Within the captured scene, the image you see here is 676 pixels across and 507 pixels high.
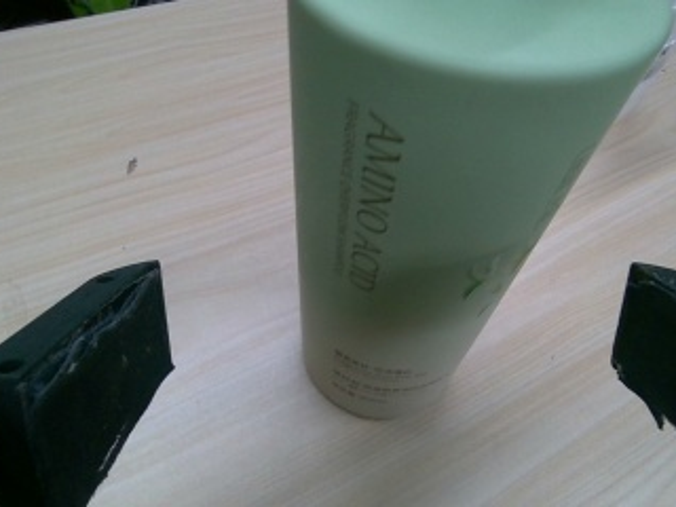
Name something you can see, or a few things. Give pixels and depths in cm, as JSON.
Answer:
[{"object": "bottle", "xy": [429, 199], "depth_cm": 9.8}]

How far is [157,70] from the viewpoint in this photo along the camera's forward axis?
1.256 feet

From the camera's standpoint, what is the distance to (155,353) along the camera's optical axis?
3.42 inches

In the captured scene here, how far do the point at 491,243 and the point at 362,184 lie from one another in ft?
0.115

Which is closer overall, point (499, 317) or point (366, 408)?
point (366, 408)

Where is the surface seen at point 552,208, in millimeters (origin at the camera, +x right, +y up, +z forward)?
(52, 11, 111)

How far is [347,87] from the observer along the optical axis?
8.6 cm

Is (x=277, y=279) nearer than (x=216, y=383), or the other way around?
(x=216, y=383)

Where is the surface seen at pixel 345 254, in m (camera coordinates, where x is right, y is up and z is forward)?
(0.002, 0.000, 0.126)

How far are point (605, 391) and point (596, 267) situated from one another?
0.081 metres

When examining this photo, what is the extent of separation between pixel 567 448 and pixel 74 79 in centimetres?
42.6

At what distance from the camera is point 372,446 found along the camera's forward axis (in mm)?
212

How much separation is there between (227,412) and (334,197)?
0.491 ft

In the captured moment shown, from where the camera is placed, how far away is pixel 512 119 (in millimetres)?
79

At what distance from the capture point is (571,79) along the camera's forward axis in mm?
74

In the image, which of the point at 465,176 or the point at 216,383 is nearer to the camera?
the point at 465,176

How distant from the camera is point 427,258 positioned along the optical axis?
113mm

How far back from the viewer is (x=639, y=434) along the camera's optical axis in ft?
0.717
